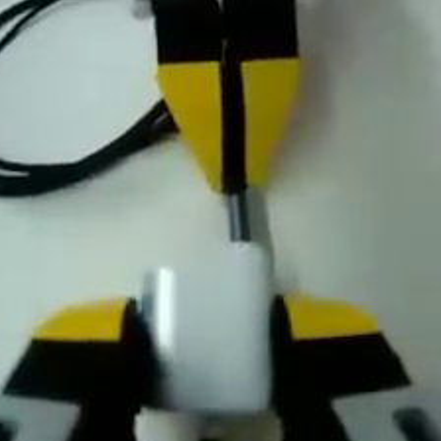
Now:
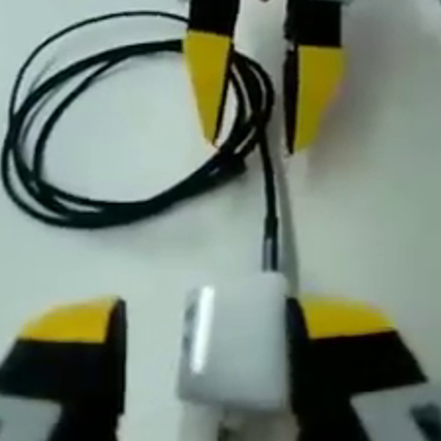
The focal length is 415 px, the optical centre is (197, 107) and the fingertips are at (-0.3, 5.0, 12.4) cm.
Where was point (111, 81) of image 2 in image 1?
[38, 28]
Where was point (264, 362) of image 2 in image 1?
[243, 362]
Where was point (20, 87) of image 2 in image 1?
out of view
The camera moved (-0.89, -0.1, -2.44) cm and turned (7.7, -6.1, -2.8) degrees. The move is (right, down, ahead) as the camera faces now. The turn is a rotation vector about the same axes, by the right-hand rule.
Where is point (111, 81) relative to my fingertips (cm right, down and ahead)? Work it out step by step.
Match in image 1: (38, 28)
Lens distortion: too large to triangulate
Depth ~ 28.1 cm
Right of the camera = (x - centre x) * depth / focal length = (111 - 197) * 28.1 / 415 = -5.8 cm
Down from the camera = (y - centre y) * depth / focal length = (81 - 107) * 28.1 / 415 = -1.8 cm
Offset = (right, down, depth) - fingertips = (-5.8, -1.8, 28.1) - (-0.3, 5.0, 12.4) = (-5.5, -6.8, 15.7) cm
Between the fingers? no
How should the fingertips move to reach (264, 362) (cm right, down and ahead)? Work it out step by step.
Match in image 1: (243, 362)
Lens distortion: significant, but it mostly cancels in the depth
Corrected for the turn = (243, 362) rotated by (-7.7, 6.1, 2.8) degrees = (280, 455)
Shift in y = 455 - 362 = 93 px
Pixels from centre = 455 - 107 = 348 px
Depth = (focal length * move down - pixels from centre * move ahead) / shift = (415 * (-0.1) - 348 * (-2.44)) / 93 = (-41.5 - (-849.12)) / 93 = 807.62 / 93 = 8.7 cm
Right of the camera ~ 1.6 cm
Down from the camera ~ 6.3 cm
Offset = (right, down, depth) - fingertips = (1.6, 6.3, 8.7) - (-0.3, 5.0, 12.4) = (1.9, 1.3, -3.7) cm
Between the fingers? maybe
